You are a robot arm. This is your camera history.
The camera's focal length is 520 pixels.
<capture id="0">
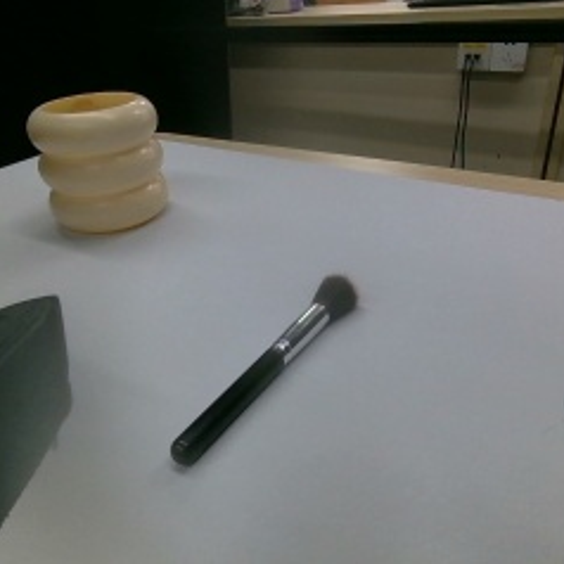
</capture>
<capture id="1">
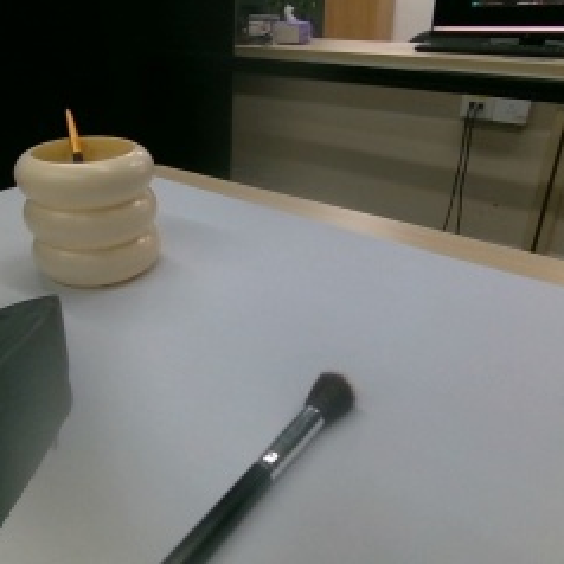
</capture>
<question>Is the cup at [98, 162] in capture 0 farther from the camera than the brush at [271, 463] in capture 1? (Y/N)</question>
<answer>Y</answer>
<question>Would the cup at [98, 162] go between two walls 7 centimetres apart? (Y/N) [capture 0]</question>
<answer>N</answer>
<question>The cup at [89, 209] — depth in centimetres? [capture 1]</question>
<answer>37.2 centimetres</answer>
